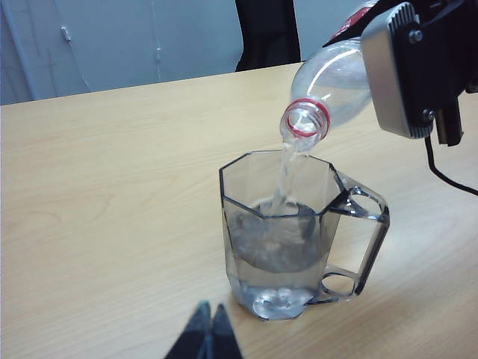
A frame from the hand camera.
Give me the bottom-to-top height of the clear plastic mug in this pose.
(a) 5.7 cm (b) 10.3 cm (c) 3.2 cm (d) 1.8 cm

(b)

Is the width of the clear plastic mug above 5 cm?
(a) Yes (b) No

(a)

